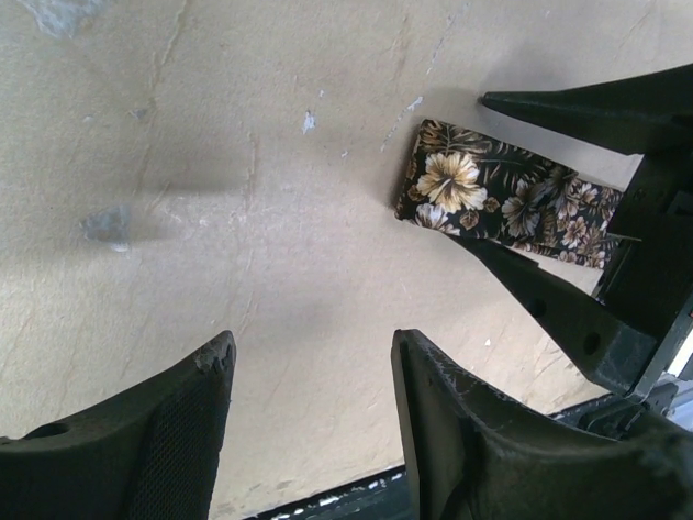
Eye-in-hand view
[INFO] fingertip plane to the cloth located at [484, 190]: 7.4 cm.
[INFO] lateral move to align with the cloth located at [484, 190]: Right: 6.6 cm.
